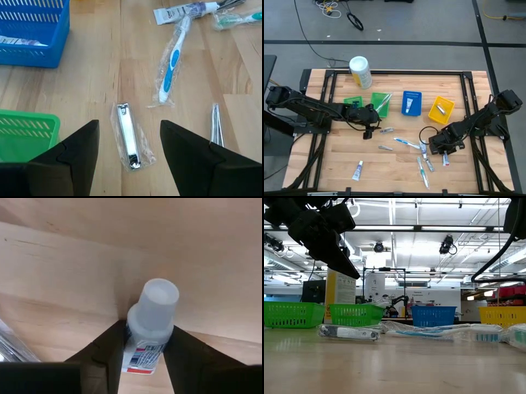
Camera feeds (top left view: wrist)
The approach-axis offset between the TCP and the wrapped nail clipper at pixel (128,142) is 0.08 meters.
